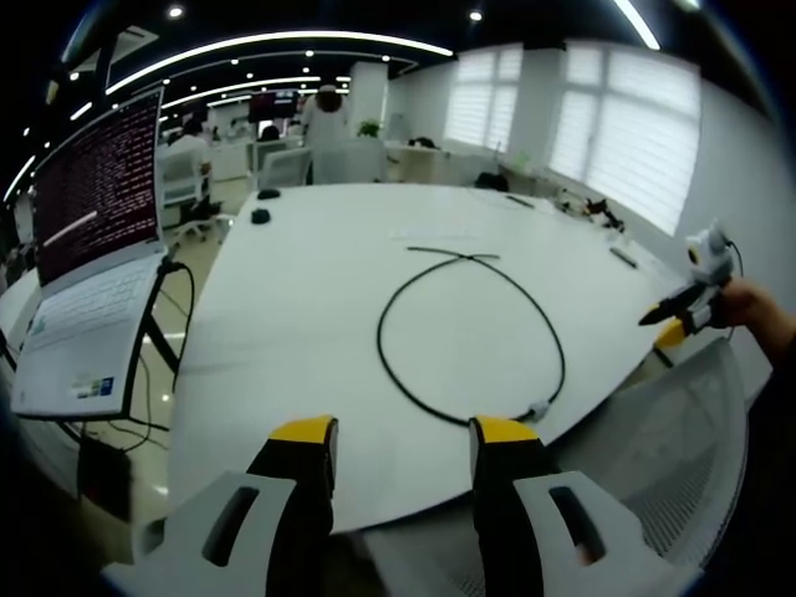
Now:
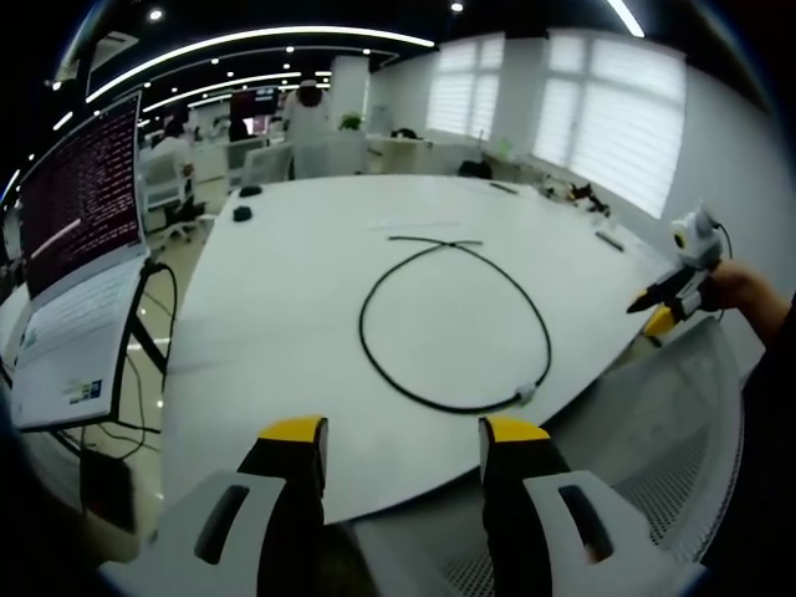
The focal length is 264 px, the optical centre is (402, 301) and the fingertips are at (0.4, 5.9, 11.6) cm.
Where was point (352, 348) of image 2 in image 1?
[369, 358]
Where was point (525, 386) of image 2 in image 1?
[538, 402]
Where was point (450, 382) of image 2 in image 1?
[466, 396]
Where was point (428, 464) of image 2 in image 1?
[440, 476]
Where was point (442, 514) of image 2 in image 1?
[454, 526]
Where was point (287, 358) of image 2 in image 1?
[302, 364]
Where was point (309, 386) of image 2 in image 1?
[323, 392]
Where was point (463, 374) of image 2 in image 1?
[478, 389]
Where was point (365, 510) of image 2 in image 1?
[373, 520]
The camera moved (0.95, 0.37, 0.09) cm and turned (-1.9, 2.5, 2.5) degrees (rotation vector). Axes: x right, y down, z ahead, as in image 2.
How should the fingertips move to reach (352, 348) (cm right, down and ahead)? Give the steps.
Same point in image 1: (369, 358)
Lens distortion: small
Without the rotation = (369, 358) rotated by (1.9, -2.5, -2.5) degrees = (360, 351)
Shift in x = 360 - 352 = 8 px, too small to triangulate
Depth ≈ 35.3 cm
Right of the camera ≈ -6.8 cm
Down from the camera ≈ 6.5 cm
Offset = (right, down, depth) - fingertips = (-6.8, 6.5, 35.3) - (0.4, 5.9, 11.6) = (-7.2, 0.6, 23.7) cm
Would closing now pinch that exact spot? no
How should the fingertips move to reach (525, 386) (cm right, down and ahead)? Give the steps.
Same point in image 1: (538, 402)
Lens distortion: too large to triangulate
Depth ≈ 31.7 cm
Right of the camera ≈ 16.6 cm
Down from the camera ≈ 11.5 cm
Offset = (right, down, depth) - fingertips = (16.6, 11.5, 31.7) - (0.4, 5.9, 11.6) = (16.2, 5.6, 20.1) cm
Would closing now pinch that exact spot? no
